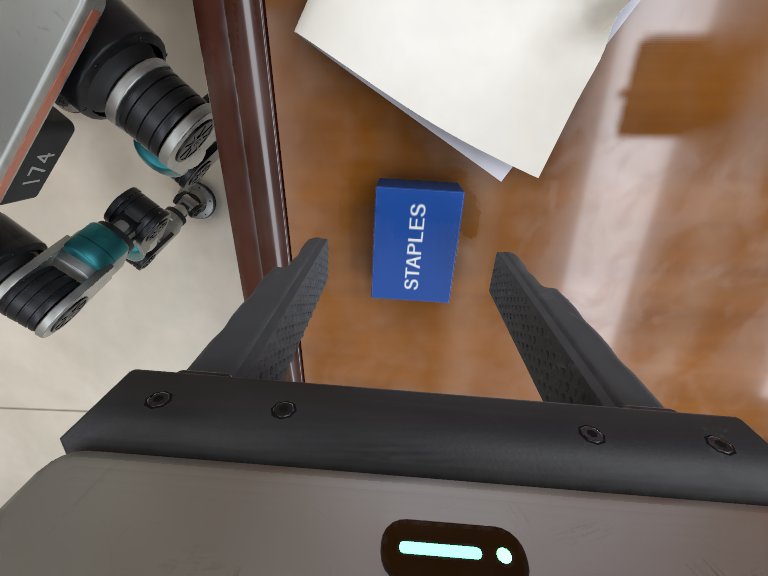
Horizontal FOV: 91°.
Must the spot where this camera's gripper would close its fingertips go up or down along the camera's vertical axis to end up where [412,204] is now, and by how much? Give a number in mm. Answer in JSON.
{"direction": "up", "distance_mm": 35}

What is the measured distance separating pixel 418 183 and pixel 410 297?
0.07 meters

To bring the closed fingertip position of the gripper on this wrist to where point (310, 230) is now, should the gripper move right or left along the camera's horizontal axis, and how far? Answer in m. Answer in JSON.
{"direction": "left", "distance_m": 0.064}

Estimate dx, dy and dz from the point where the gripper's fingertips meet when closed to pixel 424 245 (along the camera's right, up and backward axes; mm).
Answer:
(10, 13, -15)

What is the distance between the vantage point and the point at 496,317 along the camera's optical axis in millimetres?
274

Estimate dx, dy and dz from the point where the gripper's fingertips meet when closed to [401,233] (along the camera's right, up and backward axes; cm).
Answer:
(-0.4, 1.9, -1.3)

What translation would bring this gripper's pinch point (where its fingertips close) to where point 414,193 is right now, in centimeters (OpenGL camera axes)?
(0.3, 4.0, -0.3)

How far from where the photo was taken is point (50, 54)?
0.34 metres

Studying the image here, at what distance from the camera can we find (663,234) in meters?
0.24

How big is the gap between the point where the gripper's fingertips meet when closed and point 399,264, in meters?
0.02

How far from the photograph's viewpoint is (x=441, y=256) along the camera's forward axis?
0.738 feet

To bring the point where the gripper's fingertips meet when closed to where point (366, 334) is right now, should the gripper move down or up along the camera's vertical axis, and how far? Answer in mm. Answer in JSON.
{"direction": "down", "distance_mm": 48}

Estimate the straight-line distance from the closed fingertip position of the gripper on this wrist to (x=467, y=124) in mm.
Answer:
82

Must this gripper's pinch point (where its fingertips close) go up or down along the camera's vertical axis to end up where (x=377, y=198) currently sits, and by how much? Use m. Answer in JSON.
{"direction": "up", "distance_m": 0.038}

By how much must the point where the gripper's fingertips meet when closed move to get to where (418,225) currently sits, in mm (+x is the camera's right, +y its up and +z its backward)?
(6, 24, -10)

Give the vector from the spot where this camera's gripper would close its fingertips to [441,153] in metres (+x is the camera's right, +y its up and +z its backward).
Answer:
(0.021, 0.069, -0.021)

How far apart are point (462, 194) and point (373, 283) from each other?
7.5cm

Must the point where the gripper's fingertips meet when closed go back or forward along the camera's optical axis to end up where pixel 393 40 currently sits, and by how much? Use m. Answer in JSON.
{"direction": "back", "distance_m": 0.024}

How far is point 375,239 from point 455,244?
0.05 metres

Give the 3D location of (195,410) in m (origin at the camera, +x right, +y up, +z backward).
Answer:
(-0.035, -0.023, -0.070)
